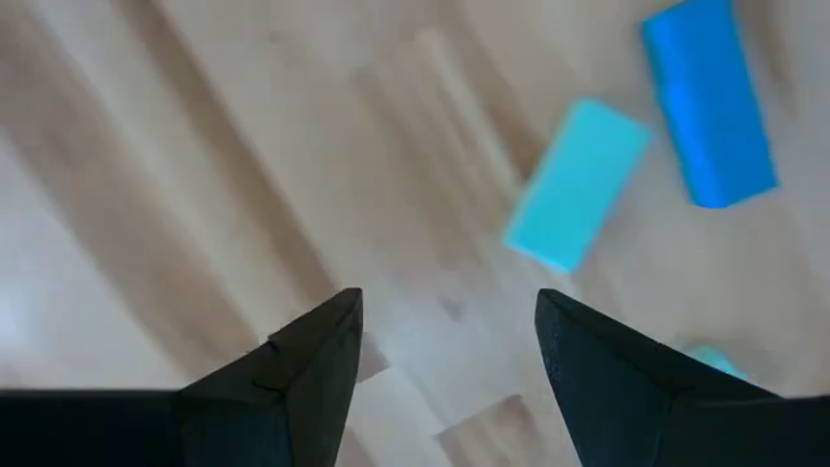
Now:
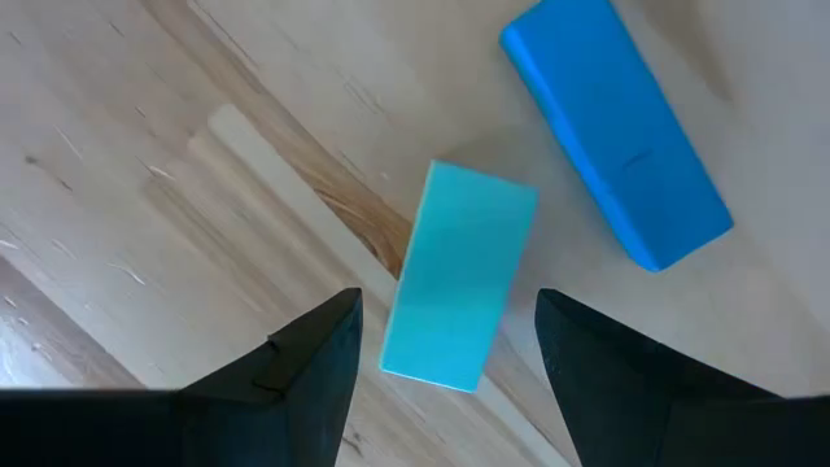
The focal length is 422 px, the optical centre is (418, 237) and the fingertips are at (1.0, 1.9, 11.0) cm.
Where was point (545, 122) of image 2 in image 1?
[655, 88]
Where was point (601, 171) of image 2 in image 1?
[692, 127]
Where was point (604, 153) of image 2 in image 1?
[699, 113]
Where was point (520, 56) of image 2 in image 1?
[655, 37]
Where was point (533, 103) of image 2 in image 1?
[649, 74]
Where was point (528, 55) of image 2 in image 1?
[662, 37]
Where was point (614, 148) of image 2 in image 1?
[707, 110]
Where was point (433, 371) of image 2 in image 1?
[548, 248]
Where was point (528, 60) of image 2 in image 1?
[661, 40]
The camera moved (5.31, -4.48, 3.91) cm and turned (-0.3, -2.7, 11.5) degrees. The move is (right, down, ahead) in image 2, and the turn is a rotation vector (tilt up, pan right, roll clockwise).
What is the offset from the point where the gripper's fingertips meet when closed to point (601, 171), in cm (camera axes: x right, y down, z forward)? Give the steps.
Match in image 1: (692, 127)
Lens distortion: small
Corrected for the turn = (692, 127) rotated by (0.3, 2.7, -11.5) degrees = (693, 65)
Parallax in y = 65 - 171 = -106 px
Pixels from centre = 65 - 237 = -172 px
Depth = (focal length * move down - pixels from centre * move ahead) / parallax = (422 * (-4.48) - (-172) * 3.91) / (-106) = (-1890.56 - (-672.52)) / (-106) = -1218.04 / (-106) = 11.5 cm
Right of the camera = (x - centre x) * depth / focal length = (601 - 418) * 11.5 / 422 = 5.0 cm
Down from the camera = (y - centre y) * depth / focal length = (171 - 237) * 11.5 / 422 = -1.8 cm
From the fingertips = (right, down, depth) - fingertips = (5.0, -1.8, 11.5) - (1.0, 1.9, 11.0) = (4.0, -3.7, 0.5) cm
Between the fingers? no
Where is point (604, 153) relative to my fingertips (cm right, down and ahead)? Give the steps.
Match in image 1: (699, 113)
Lens distortion: small
Corrected for the turn = (699, 113) rotated by (0.3, 2.7, -11.5) degrees = (697, 49)
Parallax in y = 49 - 153 = -104 px
Pixels from centre = 49 - 237 = -188 px
Depth = (focal length * move down - pixels from centre * move ahead) / parallax = (422 * (-4.48) - (-188) * 3.91) / (-104) = (-1890.56 - (-735.08)) / (-104) = -1155.48 / (-104) = 11.1 cm
Right of the camera = (x - centre x) * depth / focal length = (604 - 418) * 11.1 / 422 = 4.9 cm
Down from the camera = (y - centre y) * depth / focal length = (153 - 237) * 11.1 / 422 = -2.2 cm
From the fingertips = (right, down, depth) - fingertips = (4.9, -2.2, 11.1) - (1.0, 1.9, 11.0) = (3.9, -4.1, 0.1) cm
Between the fingers? no
